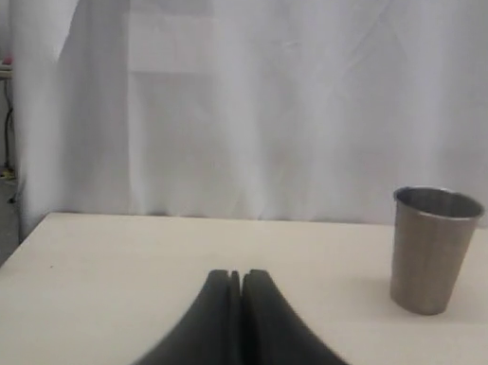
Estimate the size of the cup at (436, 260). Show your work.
True size ≈ 13.7 cm
Edges: (434, 314), (439, 188)
Size in the image = sqrt((439 - 434)^2 + (314 - 188)^2) = 126 px
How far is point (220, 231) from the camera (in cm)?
66.3
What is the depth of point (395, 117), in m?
0.65
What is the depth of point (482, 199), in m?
0.70
